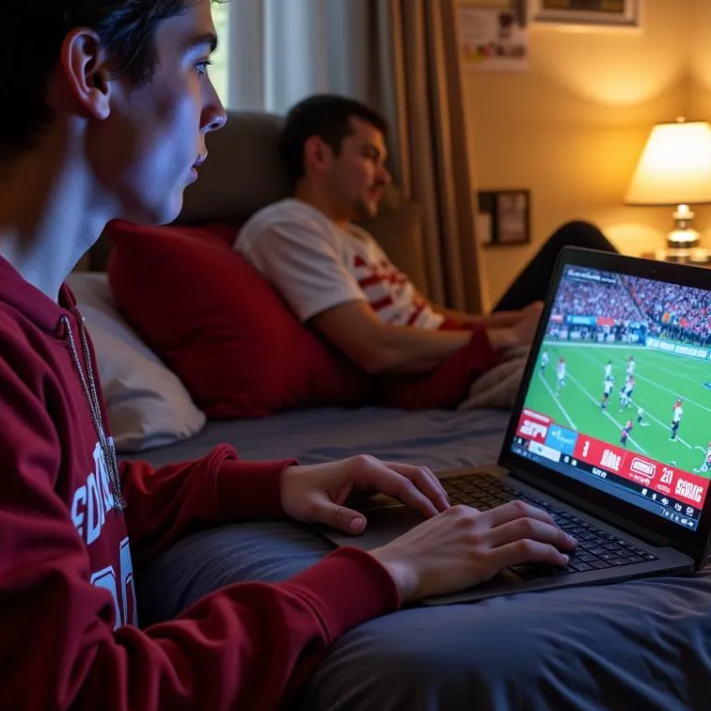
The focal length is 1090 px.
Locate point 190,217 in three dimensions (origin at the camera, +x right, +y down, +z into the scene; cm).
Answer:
(-35, -29, 229)

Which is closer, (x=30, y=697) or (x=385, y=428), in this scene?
(x=30, y=697)

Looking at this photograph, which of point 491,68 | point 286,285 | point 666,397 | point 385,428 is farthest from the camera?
point 491,68

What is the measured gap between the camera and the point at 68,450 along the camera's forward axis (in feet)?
2.58

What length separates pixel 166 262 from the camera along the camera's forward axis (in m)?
1.95

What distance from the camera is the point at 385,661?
77 cm

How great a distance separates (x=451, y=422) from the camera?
69.1 inches

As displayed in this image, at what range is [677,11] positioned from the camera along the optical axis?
12.4 ft

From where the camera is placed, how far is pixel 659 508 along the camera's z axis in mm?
1051

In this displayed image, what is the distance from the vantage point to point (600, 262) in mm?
1257

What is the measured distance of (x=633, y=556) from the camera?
997 millimetres

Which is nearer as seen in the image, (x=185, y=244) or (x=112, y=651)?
(x=112, y=651)

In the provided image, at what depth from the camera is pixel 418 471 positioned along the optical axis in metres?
1.05

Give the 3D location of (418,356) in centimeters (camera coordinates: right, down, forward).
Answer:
(12, 0, 206)

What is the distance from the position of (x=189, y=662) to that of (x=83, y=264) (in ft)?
5.52

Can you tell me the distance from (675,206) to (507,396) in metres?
2.20

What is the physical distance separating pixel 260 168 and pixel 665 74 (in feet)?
6.48

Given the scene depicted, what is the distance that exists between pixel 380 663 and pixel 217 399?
1160mm

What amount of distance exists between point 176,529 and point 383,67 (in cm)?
210

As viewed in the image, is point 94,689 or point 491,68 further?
point 491,68

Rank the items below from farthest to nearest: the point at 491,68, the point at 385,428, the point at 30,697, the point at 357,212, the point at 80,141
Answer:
the point at 491,68 → the point at 357,212 → the point at 385,428 → the point at 80,141 → the point at 30,697

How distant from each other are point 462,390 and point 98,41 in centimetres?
127

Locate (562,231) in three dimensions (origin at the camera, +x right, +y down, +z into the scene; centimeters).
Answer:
(44, -26, 229)
